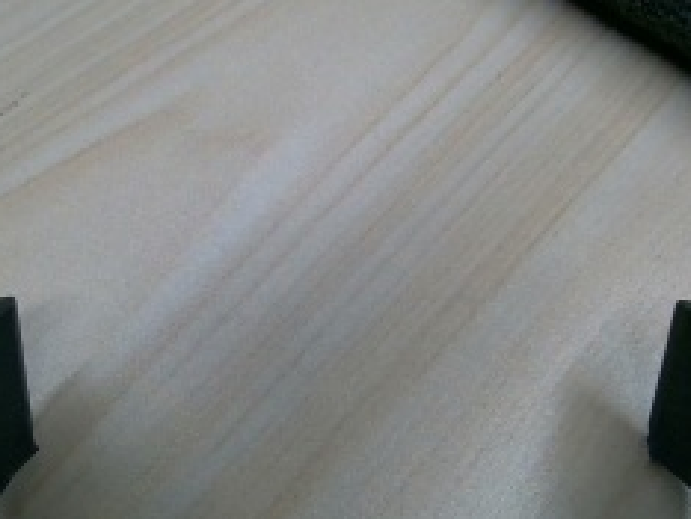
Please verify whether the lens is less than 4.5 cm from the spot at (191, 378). No.
